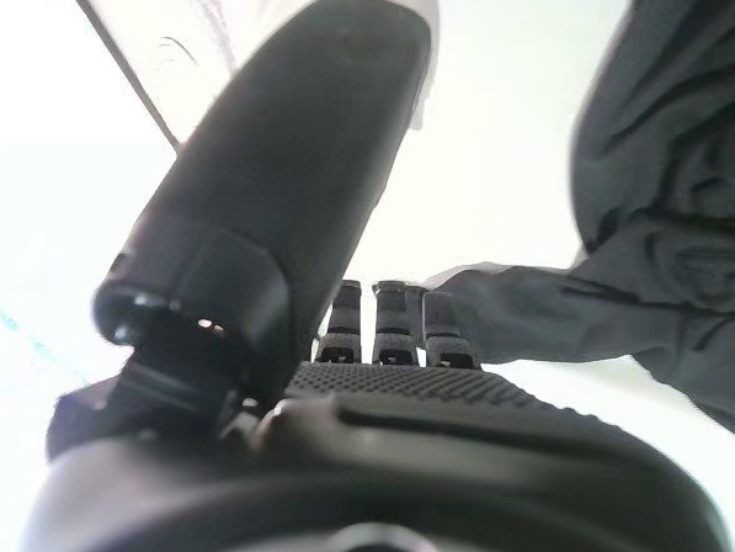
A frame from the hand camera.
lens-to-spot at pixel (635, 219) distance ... 318 millimetres.
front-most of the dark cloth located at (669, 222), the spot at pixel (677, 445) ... The dark cloth located at (669, 222).
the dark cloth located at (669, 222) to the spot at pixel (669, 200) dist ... 16 millimetres.
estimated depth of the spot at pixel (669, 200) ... 291 millimetres.
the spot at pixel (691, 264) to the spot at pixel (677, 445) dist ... 272 millimetres.
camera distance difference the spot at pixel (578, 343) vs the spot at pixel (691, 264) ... 143 millimetres.
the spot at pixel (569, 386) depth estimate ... 506 millimetres.
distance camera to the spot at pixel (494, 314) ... 498 millimetres.
